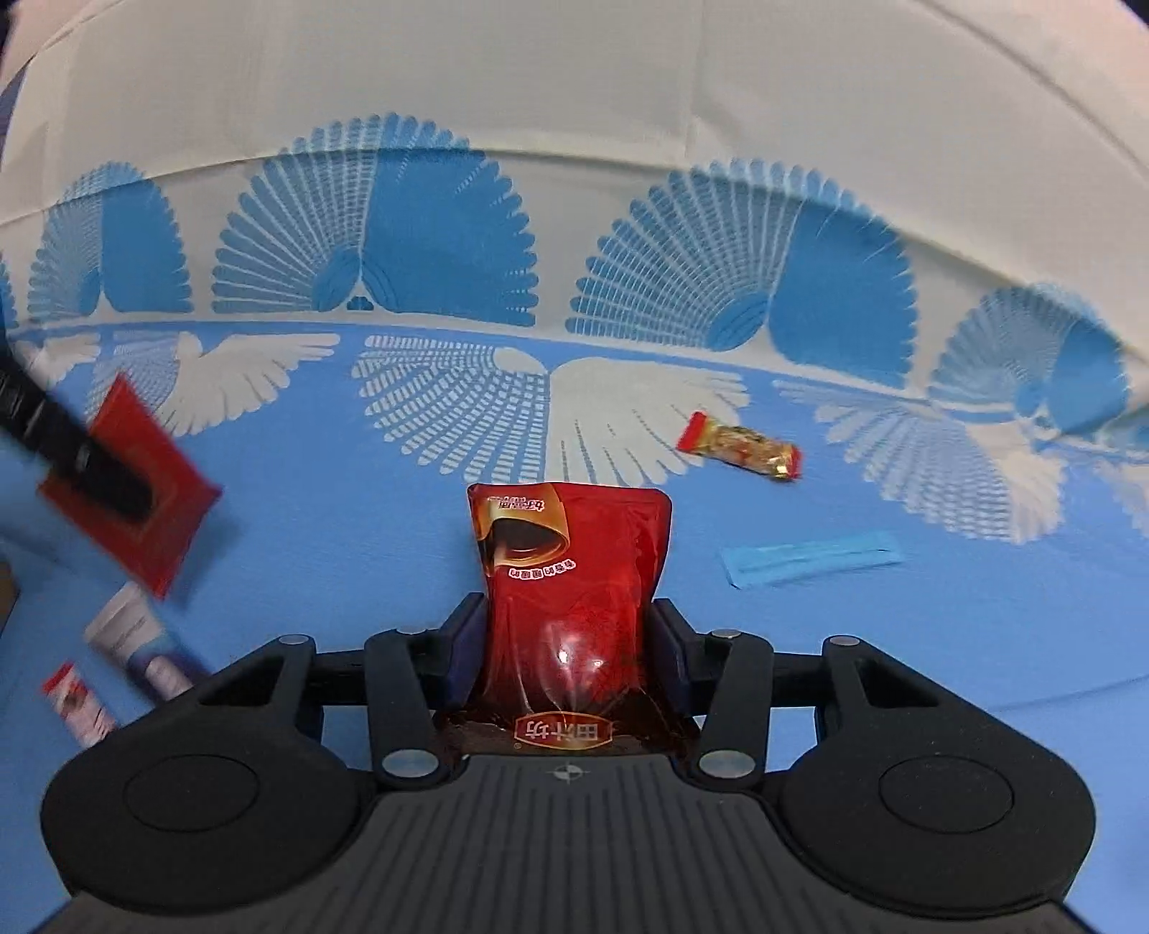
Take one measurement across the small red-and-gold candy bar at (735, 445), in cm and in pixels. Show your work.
True span ≈ 7.3 cm
Opposite edges: (683, 429), (801, 465)
Apparent span = sqrt((801 - 683)^2 + (465 - 429)^2) = 123 px
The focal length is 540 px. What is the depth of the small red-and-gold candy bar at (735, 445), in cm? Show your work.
Distance from the camera = focal length * true span / apparent span = 540 * 7.3 / 123 = 32.0 cm
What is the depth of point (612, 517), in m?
0.165
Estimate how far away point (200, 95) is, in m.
0.272
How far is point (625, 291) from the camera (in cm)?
36.1
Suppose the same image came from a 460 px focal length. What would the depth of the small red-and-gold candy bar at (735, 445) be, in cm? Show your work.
Distance from the camera = focal length * true span / apparent span = 460 * 7.3 / 123 = 27.3 cm
